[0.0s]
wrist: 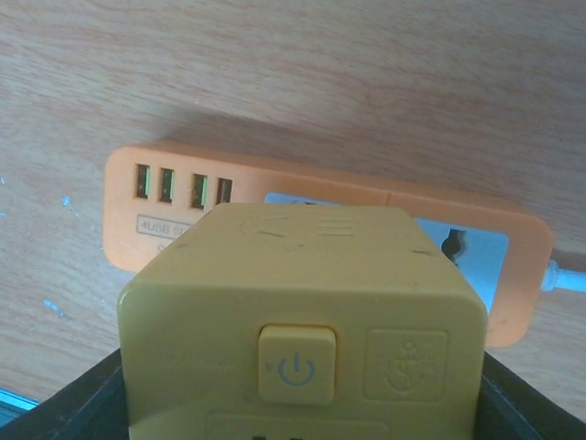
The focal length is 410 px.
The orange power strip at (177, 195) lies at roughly 14.6 centimeters from the camera.
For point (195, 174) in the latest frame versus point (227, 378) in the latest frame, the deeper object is point (195, 174) in the latest frame.
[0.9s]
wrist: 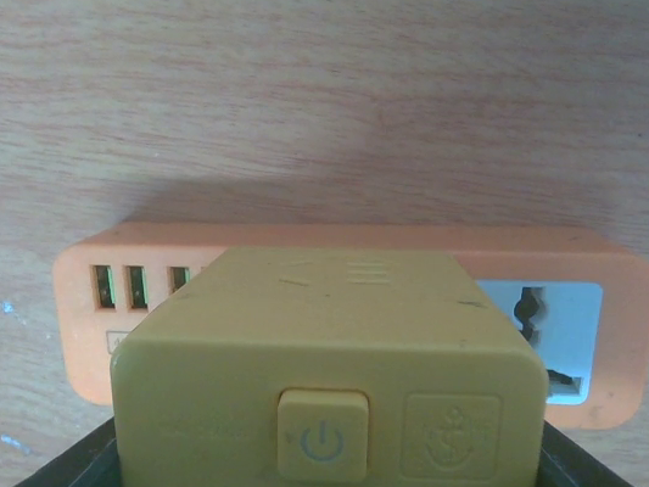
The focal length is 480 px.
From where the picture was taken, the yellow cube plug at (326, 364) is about 6.6 centimeters away.
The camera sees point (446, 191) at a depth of 14.6 centimeters.
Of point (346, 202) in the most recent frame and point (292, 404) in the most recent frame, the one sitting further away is point (346, 202) in the most recent frame.
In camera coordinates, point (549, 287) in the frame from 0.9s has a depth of 11.8 centimeters.
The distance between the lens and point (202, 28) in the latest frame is 14.2 centimeters.
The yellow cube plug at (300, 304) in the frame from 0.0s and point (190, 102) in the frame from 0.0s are 12.8 centimeters apart.
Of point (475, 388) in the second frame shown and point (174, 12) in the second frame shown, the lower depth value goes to point (475, 388) in the second frame shown.
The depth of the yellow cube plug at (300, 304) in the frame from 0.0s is 6.7 centimeters.
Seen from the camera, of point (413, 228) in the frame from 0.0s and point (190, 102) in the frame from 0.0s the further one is point (190, 102) in the frame from 0.0s.
